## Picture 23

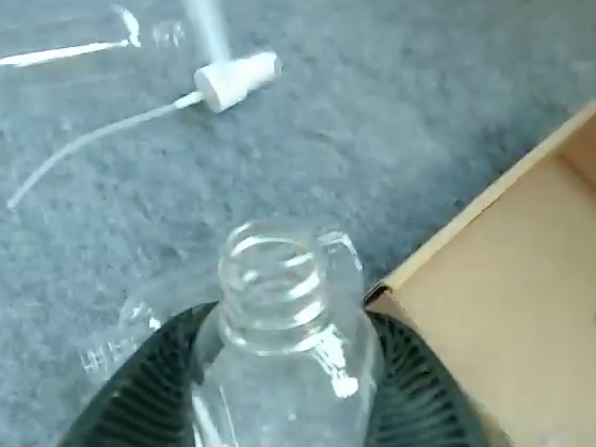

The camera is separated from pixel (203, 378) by 10.2 cm.
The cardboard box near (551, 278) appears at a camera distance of 23.8 cm.
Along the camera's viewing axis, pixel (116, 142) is 23.5 cm out.
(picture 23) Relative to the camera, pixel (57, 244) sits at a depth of 21.4 cm.
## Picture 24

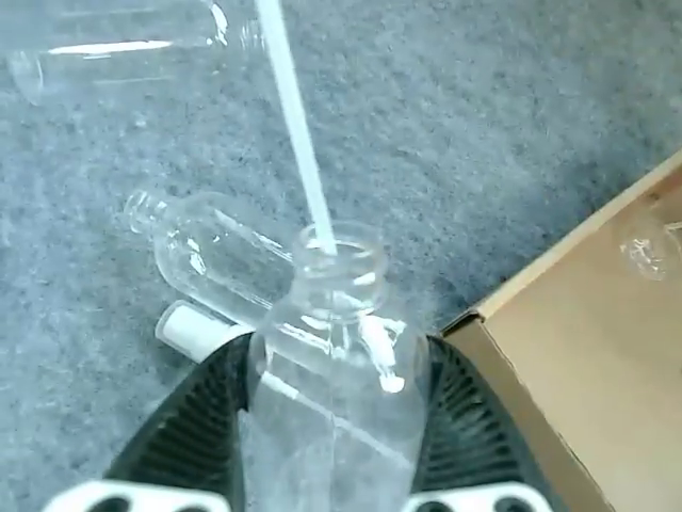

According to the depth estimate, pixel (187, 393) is 9.4 cm from the camera.
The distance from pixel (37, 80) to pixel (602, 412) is 29.2 cm.
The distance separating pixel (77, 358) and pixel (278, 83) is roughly 15.3 cm.
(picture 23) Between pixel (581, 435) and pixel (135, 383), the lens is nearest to pixel (135, 383).
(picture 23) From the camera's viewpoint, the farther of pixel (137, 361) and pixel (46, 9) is pixel (46, 9).
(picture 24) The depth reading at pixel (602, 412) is 20.9 cm.
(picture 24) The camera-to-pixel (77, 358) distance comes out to 18.2 cm.
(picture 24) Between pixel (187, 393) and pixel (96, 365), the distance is 11.0 cm.
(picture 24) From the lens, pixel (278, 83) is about 24.0 cm away.
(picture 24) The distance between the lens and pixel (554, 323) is 21.9 cm.
